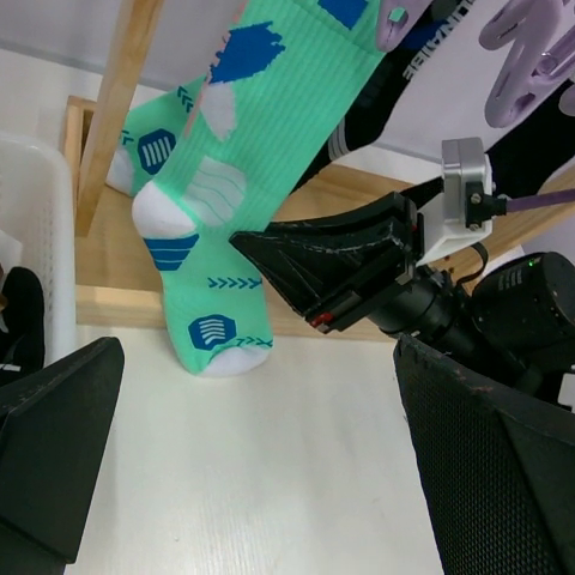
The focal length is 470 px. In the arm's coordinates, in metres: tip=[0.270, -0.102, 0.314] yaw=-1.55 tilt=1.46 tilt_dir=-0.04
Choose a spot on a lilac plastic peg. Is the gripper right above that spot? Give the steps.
Lilac plastic peg: at (392, 30)
Where the gripper would land: (93, 491)
Offset right in the picture ≈ 0.054 m
Offset up in the picture ≈ 0.165 m
Picture right, in the arm's axes = (cos(yaw), sin(yaw)) = (cos(-1.55), sin(-1.55)) = (0.021, -1.000)
Picture up, in the arm's axes = (-sin(yaw), cos(yaw)) = (1.000, 0.021)
Move = offset right × picture right + offset up × picture up = 0.054 × (0.021, -1.000) + 0.165 × (1.000, 0.021) = (0.166, -0.051) m
Goal = tip + move = (0.270, -0.102) + (0.166, -0.051) = (0.436, -0.153) m
Length of the move = √(0.166² + (-0.051)²) = 0.174 m
Lined up (within 0.02 m)? 0.174 ≥ 0.02, so no
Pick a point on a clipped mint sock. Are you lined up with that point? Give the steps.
Clipped mint sock: at (155, 125)
Where the gripper would land: (93, 491)
Offset right in the picture ≈ -0.014 m (measured in the arm's xy plane; from this camera angle, the point appears right of the landing spot)
Offset up in the picture ≈ 0.357 m
Picture right, in the arm's axes = (cos(yaw), sin(yaw)) = (cos(-1.55), sin(-1.55)) = (0.021, -1.000)
Picture up, in the arm's axes = (-sin(yaw), cos(yaw)) = (1.000, 0.021)
Move = offset right × picture right + offset up × picture up = -0.014 × (0.021, -1.000) + 0.357 × (1.000, 0.021) = (0.357, 0.021) m
Goal = tip + move = (0.270, -0.102) + (0.357, 0.021) = (0.627, -0.081) m
Length of the move = √(0.357² + 0.021²) = 0.358 m
Lined up (within 0.02 m)? 0.358 ≥ 0.02, so no
